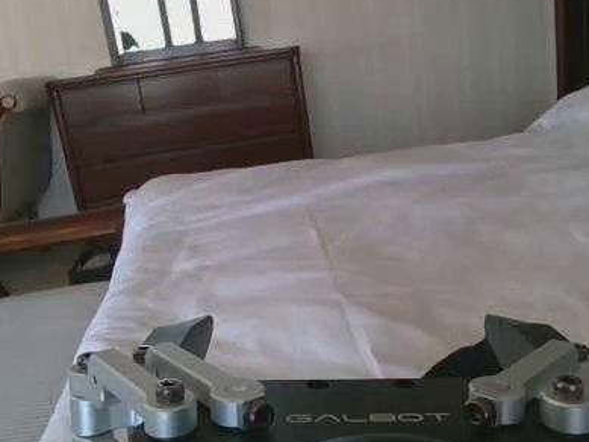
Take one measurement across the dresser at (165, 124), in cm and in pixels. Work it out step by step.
True span ≈ 113.0 cm
Edges: (64, 146), (303, 96)
Span in the image = √((303 - 64)² + (146 - 96)²) = 244 px
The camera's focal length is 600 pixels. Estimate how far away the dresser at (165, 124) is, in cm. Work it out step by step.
Distance from the camera = focal length · true span / span in the image = 600 · 113.0 / 244 = 277.9 cm
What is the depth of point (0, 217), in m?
2.563
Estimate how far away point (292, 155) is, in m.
2.924
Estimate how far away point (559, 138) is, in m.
1.371
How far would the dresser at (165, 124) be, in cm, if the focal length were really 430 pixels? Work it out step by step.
Distance from the camera = focal length · true span / span in the image = 430 · 113.0 / 244 = 199.1 cm
